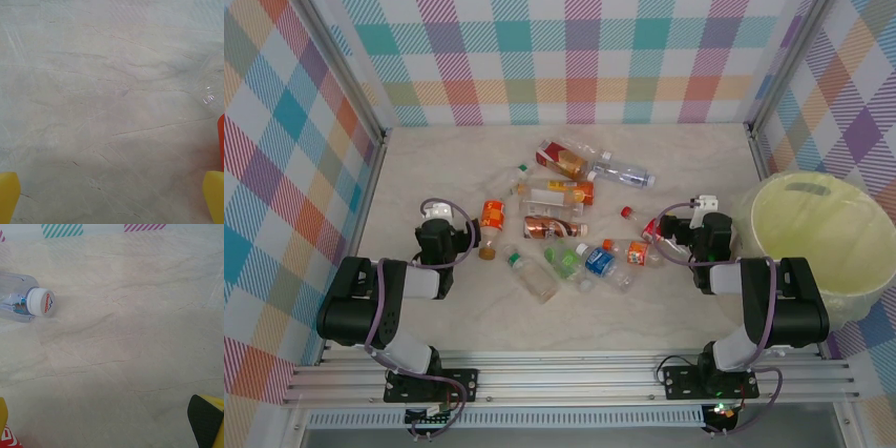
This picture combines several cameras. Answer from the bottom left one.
Question: Is the gripper pointing at the red-labelled bottle at (9, 437) tightly enough, meaning within 36 mm?
Options: Yes | No
Answer: No

Question: Where do I need to move, side to side and up and down, to be pointing at the white cap at (40, 302)?
Options: right: 60 mm, then up: 19 mm | left: 60 mm, then up: 19 mm
Answer: left: 60 mm, then up: 19 mm

Question: What forward advance puts the fingertips level with the white cap at (40, 302)?
Options: 254 mm | 123 mm
Answer: 123 mm

